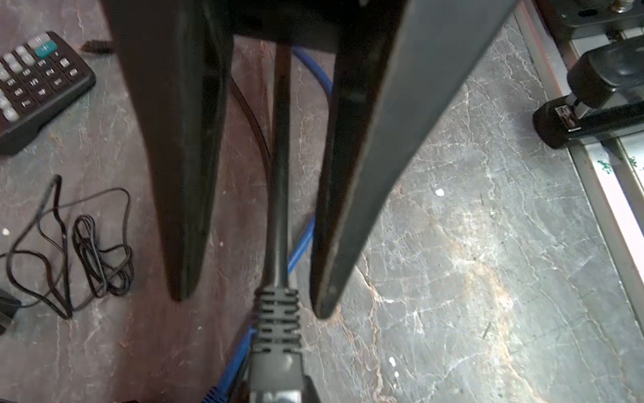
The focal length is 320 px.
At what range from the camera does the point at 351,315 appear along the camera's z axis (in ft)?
0.624

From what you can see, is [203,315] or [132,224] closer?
[203,315]

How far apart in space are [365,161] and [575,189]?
203 mm

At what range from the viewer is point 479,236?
20.4cm

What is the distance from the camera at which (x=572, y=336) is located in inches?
7.07

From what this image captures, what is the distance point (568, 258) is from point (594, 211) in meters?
0.032

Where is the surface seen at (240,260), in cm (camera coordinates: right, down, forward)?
(-5.6, 3.8, 20.9)

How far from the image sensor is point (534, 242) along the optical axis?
201 millimetres

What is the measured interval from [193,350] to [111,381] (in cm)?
5.8

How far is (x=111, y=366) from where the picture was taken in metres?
0.186

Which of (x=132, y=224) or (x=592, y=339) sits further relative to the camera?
(x=132, y=224)

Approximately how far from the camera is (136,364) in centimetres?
18.5

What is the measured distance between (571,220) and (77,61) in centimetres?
42.4

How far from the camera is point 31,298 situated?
0.685 feet

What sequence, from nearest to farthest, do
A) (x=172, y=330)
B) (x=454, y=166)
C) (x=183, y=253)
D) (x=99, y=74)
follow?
(x=183, y=253) < (x=172, y=330) < (x=454, y=166) < (x=99, y=74)

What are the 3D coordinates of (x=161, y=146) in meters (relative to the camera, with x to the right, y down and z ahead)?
(-0.031, -0.010, 0.057)

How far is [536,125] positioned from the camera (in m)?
0.229

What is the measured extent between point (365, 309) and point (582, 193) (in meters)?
0.141

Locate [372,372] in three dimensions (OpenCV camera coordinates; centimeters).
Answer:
(2.6, 8.8, 17.7)

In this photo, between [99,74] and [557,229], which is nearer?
[557,229]

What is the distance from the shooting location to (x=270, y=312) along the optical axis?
0.076 meters

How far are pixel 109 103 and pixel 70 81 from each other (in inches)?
1.76

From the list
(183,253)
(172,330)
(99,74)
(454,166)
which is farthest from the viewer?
(99,74)
